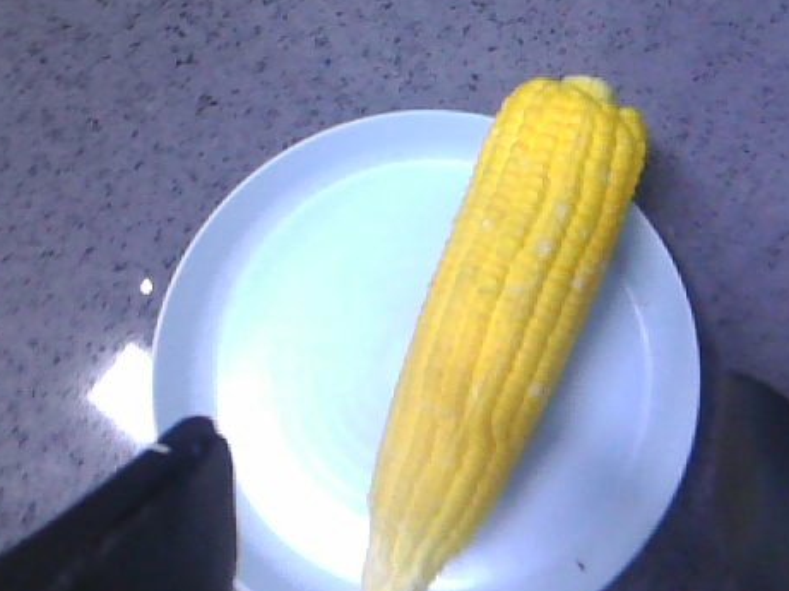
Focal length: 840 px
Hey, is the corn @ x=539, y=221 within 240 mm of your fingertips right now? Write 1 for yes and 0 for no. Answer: 1
